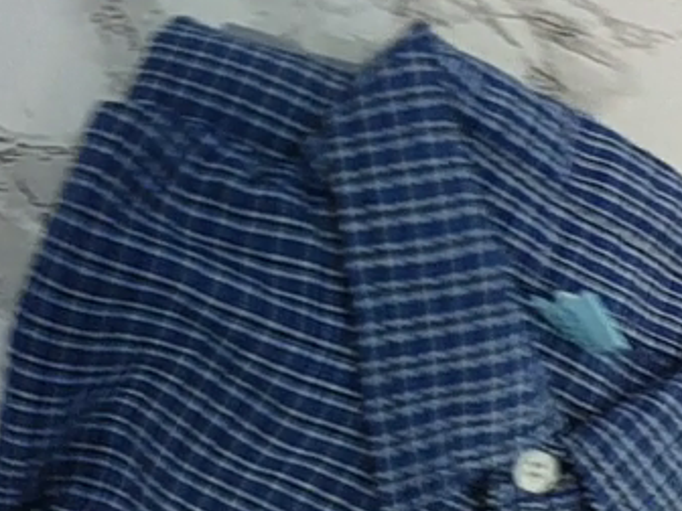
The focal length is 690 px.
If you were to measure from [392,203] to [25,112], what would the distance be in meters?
0.140

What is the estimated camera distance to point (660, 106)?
0.881 feet

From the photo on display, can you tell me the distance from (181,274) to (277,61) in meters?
0.069

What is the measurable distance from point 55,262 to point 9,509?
73 millimetres

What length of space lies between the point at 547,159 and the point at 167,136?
4.36 inches

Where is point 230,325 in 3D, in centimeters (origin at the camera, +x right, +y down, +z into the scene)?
(-2.9, 1.9, 17.9)

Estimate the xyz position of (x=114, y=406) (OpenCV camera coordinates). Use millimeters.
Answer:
(-62, 41, 177)

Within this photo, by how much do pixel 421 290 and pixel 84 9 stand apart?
163mm

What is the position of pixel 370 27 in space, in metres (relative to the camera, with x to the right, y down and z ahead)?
(0.011, -0.086, 0.248)

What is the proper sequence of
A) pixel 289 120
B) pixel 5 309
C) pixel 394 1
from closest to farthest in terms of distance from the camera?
pixel 289 120 < pixel 5 309 < pixel 394 1

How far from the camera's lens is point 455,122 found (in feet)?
0.585

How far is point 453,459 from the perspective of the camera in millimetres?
171

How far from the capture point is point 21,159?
0.726 feet

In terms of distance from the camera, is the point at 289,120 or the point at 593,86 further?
the point at 593,86

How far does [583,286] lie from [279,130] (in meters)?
0.098

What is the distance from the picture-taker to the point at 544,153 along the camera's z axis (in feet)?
0.618

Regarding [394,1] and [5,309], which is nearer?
[5,309]

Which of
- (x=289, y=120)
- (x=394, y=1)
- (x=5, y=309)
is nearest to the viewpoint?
(x=289, y=120)

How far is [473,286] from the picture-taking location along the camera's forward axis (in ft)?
0.558

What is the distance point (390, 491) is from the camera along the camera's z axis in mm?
173

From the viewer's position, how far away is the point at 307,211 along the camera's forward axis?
0.592 ft

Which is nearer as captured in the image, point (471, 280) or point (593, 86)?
point (471, 280)

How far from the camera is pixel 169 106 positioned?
0.648 ft
